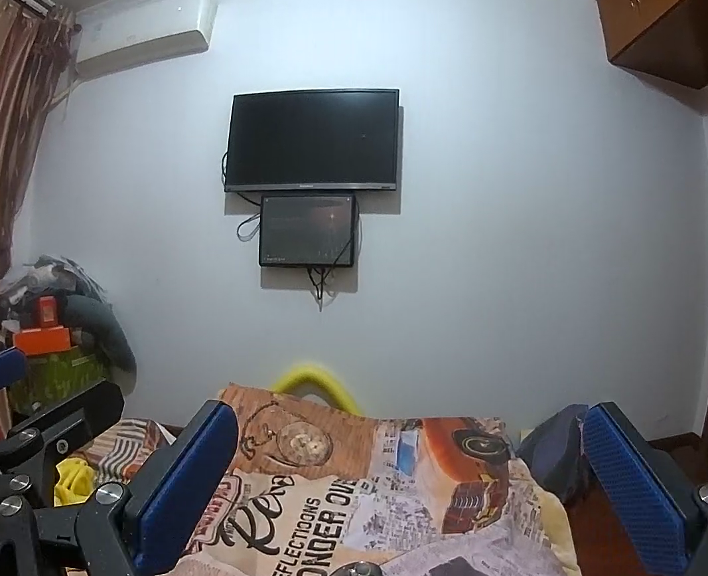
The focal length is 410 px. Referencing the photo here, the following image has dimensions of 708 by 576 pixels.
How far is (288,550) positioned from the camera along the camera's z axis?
0.50 meters

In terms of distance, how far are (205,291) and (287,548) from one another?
142.4 centimetres

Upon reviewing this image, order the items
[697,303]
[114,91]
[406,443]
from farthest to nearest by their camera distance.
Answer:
[114,91] > [697,303] > [406,443]

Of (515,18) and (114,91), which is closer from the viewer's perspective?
(515,18)

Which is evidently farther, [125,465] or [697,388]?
[697,388]

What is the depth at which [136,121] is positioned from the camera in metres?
1.76

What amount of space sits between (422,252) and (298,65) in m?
1.03

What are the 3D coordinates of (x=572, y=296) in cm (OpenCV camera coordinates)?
(96.6, 3.7, 164.1)

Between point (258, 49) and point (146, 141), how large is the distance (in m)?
0.70

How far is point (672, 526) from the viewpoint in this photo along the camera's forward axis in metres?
0.06

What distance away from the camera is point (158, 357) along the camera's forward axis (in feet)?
5.88

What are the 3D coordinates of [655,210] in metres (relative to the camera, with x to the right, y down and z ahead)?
(1.463, -0.392, 1.584)

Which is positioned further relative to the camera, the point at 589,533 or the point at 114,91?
the point at 114,91

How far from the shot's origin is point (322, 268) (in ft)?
5.61

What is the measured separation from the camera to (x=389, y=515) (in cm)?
59.0

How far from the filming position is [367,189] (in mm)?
1624

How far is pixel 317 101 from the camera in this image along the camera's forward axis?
1617 millimetres

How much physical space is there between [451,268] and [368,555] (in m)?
1.33

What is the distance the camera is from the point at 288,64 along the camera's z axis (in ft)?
5.54

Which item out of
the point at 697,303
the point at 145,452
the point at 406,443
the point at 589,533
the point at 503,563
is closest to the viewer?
the point at 503,563

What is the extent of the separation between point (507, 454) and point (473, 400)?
845 mm

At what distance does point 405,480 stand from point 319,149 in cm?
129.8

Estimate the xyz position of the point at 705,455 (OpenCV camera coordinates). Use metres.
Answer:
(1.850, 0.915, 1.450)
